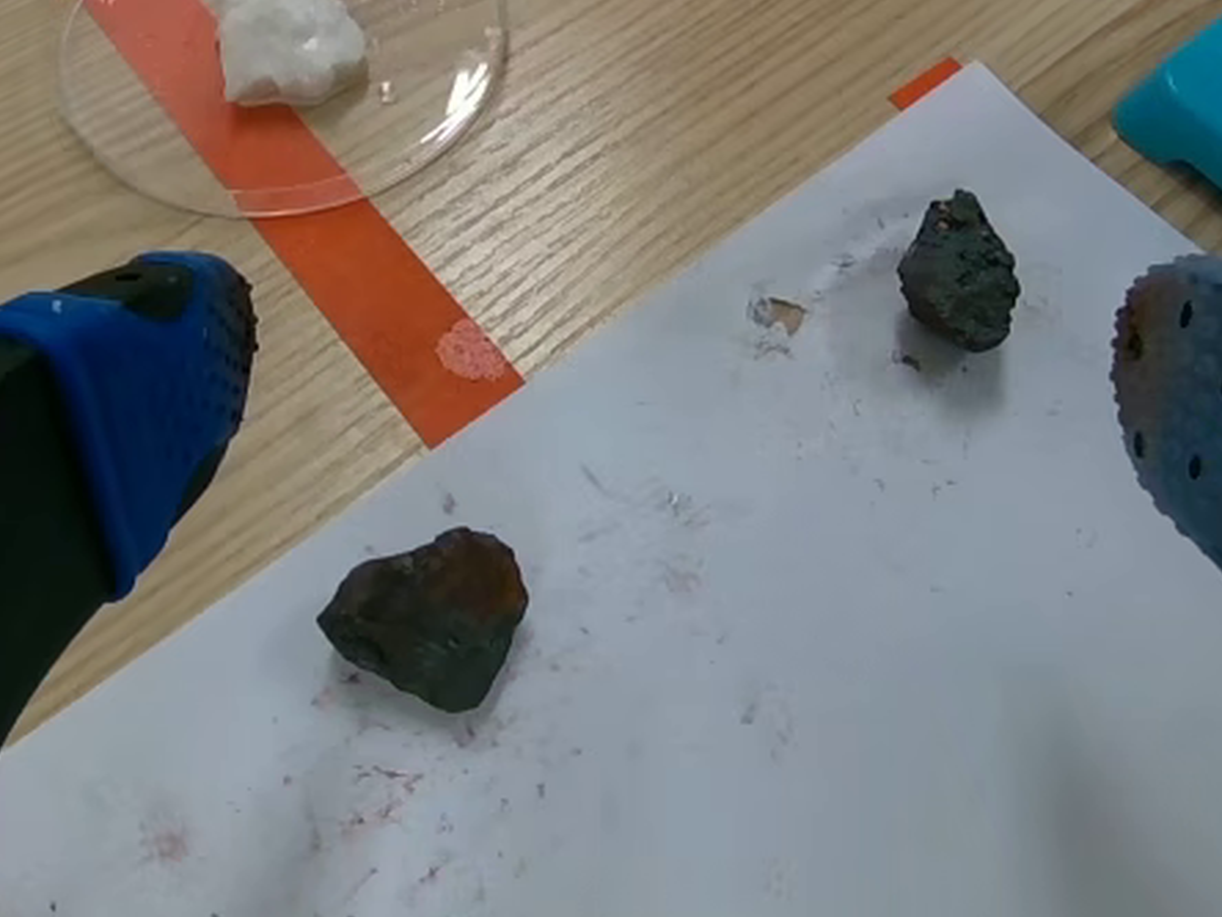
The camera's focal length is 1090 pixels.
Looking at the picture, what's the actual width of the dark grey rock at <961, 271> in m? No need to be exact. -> 0.02 m.
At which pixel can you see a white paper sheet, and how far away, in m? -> <854, 728>, 0.16 m
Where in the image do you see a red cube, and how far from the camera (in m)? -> Not visible.
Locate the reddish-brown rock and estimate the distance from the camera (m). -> <427, 618>, 0.15 m
